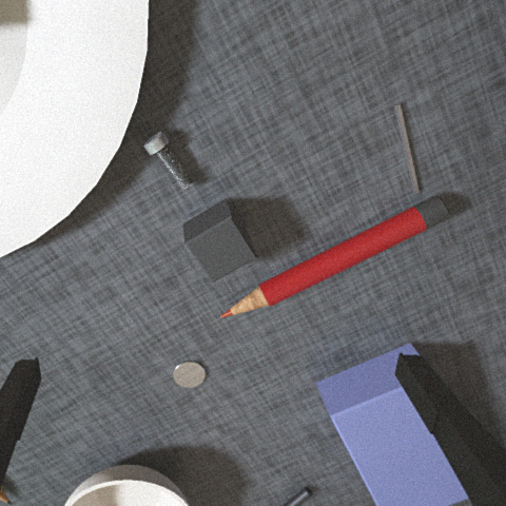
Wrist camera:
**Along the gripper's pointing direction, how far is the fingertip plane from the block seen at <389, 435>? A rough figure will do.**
0.12m

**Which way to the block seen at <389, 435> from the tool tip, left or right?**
right

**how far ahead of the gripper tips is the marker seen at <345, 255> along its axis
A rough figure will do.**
0.14m

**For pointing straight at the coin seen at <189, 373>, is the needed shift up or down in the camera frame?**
down

